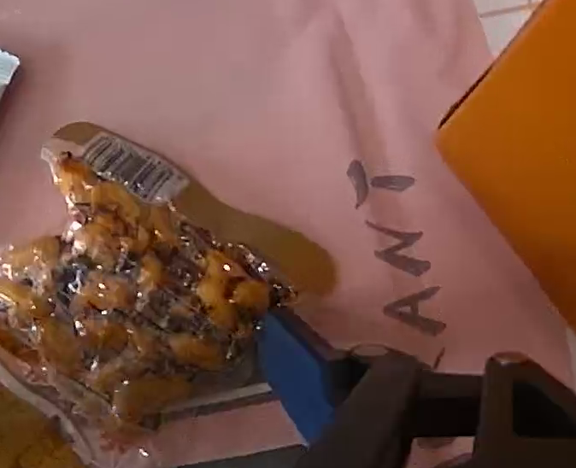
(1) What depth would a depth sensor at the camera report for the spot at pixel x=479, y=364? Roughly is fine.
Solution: 0.18 metres.
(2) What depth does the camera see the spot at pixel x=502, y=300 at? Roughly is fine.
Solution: 0.18 metres.
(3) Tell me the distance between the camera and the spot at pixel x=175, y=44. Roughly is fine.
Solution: 0.18 metres.
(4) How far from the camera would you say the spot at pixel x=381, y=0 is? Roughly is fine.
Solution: 0.19 metres.
